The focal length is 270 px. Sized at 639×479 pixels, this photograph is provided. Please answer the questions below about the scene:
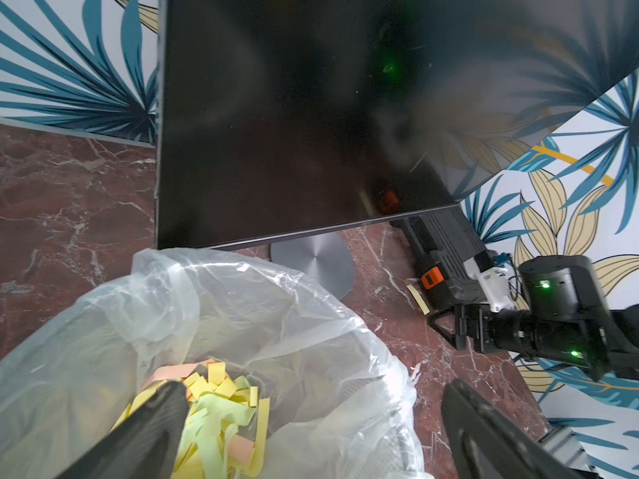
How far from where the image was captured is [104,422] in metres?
0.239

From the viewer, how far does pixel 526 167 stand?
0.754m

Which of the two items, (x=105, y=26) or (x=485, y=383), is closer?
(x=105, y=26)

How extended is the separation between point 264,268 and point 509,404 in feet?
2.355

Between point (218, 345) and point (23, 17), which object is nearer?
point (218, 345)

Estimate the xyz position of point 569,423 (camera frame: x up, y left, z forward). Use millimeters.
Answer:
(-421, -611, 669)

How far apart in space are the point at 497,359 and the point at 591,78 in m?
0.588

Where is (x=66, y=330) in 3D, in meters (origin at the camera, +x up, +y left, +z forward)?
(-0.044, 0.130, 0.135)

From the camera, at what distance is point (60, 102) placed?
47.4 centimetres

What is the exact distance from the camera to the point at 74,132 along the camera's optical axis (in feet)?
1.626

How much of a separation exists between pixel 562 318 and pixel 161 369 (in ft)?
1.491

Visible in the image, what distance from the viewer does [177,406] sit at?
88mm

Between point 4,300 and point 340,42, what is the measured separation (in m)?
0.475

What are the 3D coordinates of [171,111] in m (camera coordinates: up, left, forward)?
(0.067, 0.083, 0.148)

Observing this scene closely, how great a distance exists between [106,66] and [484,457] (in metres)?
0.656

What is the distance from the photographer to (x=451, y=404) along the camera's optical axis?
90 millimetres

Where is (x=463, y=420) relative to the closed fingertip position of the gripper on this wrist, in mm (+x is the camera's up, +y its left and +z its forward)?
(-2, -46, -12)

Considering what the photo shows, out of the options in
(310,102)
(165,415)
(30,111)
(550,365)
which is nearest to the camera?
(165,415)

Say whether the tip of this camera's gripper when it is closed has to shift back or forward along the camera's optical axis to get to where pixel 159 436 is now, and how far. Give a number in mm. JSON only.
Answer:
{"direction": "back", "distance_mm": 17}

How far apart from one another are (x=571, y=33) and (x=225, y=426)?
515 mm

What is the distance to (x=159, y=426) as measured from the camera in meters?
0.078

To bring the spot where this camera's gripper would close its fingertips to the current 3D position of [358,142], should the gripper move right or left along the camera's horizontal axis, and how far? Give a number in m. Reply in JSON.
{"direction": "right", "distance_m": 0.038}

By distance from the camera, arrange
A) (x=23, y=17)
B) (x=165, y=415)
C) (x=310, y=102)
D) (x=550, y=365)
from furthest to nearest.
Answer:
1. (x=550, y=365)
2. (x=23, y=17)
3. (x=310, y=102)
4. (x=165, y=415)

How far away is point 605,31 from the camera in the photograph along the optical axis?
279 mm

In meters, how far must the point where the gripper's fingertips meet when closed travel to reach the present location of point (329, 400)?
0.153

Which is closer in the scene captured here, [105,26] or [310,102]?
[310,102]

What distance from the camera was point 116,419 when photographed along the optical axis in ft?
0.850
